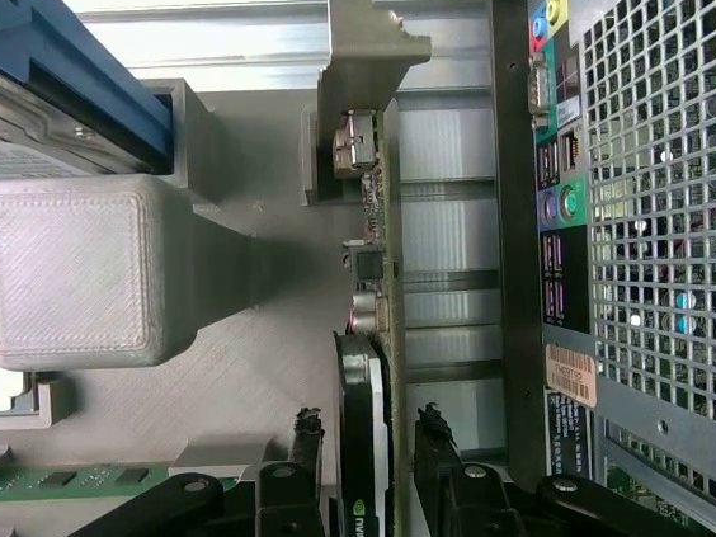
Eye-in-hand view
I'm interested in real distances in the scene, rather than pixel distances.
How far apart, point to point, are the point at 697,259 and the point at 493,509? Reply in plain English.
Straight-line distance, the point at 697,259 to the point at 493,509: 7.8 cm.
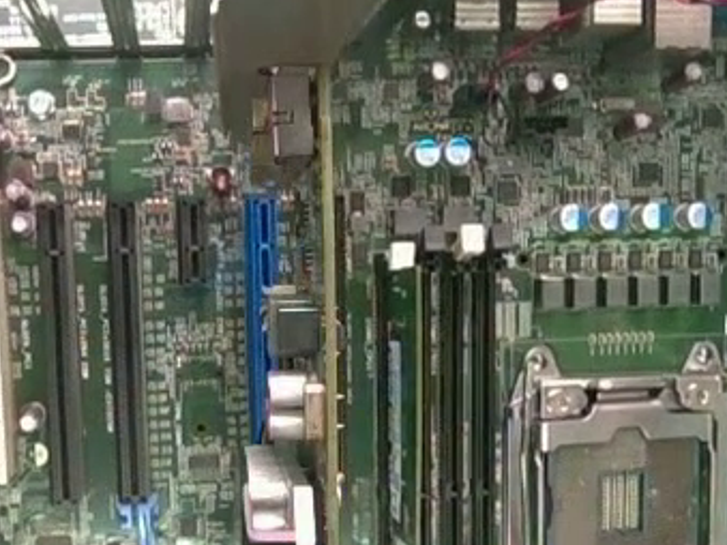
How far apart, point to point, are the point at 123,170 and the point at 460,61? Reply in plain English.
Straight-line distance, the point at 123,170 to the point at 460,61: 10.7 cm.
